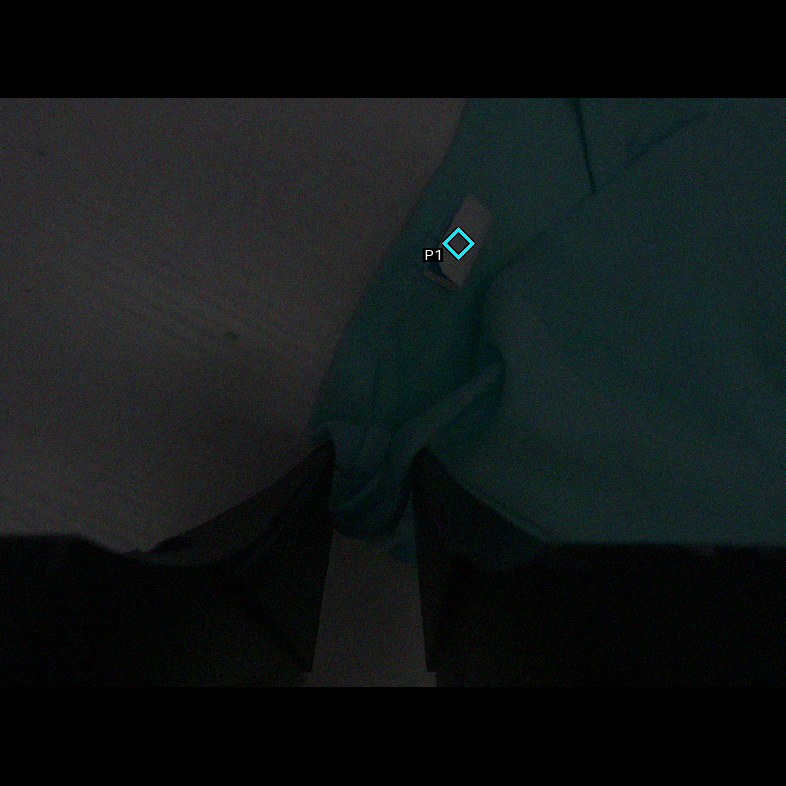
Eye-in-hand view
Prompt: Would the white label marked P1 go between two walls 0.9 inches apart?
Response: yes

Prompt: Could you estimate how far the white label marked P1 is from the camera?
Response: ~6.2 inches

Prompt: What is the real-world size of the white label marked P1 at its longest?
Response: ~1.2 inches

